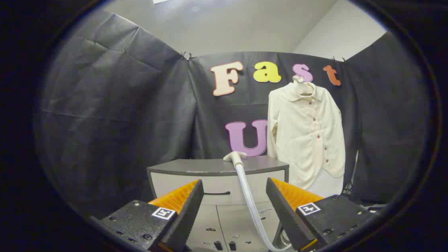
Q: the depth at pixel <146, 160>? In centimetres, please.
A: 56.6
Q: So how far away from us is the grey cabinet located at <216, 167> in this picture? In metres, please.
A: 0.483
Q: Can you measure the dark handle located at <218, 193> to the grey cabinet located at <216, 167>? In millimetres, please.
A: 117
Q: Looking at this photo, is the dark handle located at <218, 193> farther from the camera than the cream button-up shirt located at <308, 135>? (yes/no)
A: no
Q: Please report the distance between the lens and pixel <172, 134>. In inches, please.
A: 28.4
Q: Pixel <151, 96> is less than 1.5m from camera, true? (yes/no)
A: yes
